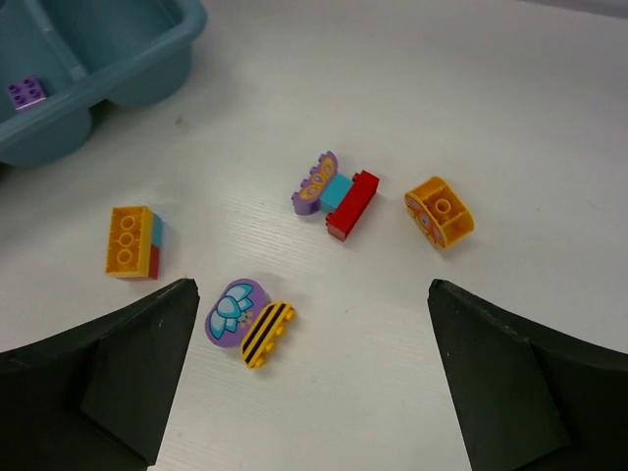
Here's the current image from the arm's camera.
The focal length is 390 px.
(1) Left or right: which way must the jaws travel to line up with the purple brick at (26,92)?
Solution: My answer: left.
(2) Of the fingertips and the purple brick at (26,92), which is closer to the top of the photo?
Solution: The purple brick at (26,92) is nearer the top of the photo than the fingertips.
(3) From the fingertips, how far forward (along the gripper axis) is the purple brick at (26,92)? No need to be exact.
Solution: Around 30 centimeters to go.
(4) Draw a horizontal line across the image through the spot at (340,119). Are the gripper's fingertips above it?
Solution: No.
